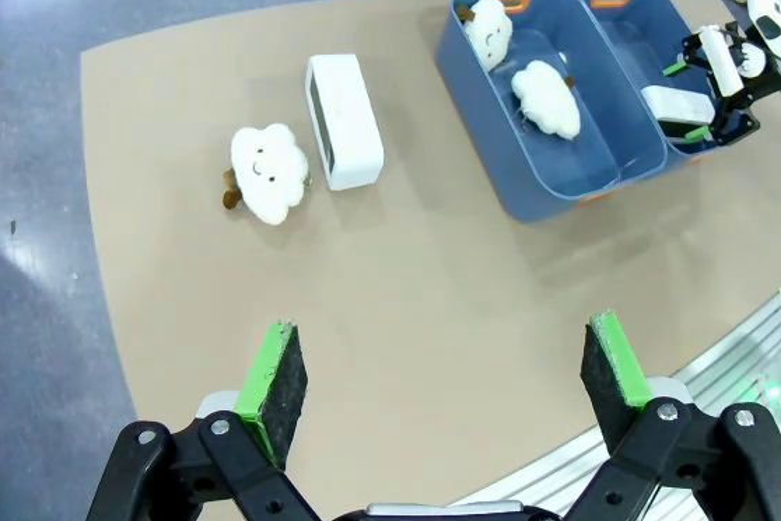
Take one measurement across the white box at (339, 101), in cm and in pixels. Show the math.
Real size ≈ 13.6 cm
Edges: (328, 55), (359, 185)
Size in pixels = √((359 − 328)² + (185 − 55)²) = 134 px
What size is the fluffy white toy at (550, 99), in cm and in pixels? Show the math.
Real size ≈ 9.4 cm
Edges: (514, 78), (580, 118)
Size in pixels = √((580 − 514)² + (118 − 78)²) = 77 px
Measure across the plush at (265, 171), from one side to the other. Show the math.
Real size ≈ 7.7 cm
Edges: (232, 166), (310, 180)
Size in pixels = √((310 − 232)² + (180 − 166)²) = 79 px
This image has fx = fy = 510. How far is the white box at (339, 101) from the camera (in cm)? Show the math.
Depth = focal length × real size ÷ size in pixels = 510 × 13.6 ÷ 134 = 51.8 cm
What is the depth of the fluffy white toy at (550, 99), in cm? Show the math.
Depth = focal length × real size ÷ size in pixels = 510 × 9.4 ÷ 77 = 62.3 cm
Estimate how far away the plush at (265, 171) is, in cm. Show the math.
Depth = focal length × real size ÷ size in pixels = 510 × 7.7 ÷ 79 = 49.7 cm
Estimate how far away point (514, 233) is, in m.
0.567
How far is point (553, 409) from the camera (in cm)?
50.0
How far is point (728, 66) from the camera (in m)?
0.473
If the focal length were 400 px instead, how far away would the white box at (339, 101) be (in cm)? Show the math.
Depth = focal length × real size ÷ size in pixels = 400 × 13.6 ÷ 134 = 40.6 cm
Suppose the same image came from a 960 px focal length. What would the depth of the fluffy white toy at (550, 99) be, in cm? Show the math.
Depth = focal length × real size ÷ size in pixels = 960 × 9.4 ÷ 77 = 117.2 cm
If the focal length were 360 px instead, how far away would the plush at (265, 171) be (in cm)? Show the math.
Depth = focal length × real size ÷ size in pixels = 360 × 7.7 ÷ 79 = 35.1 cm
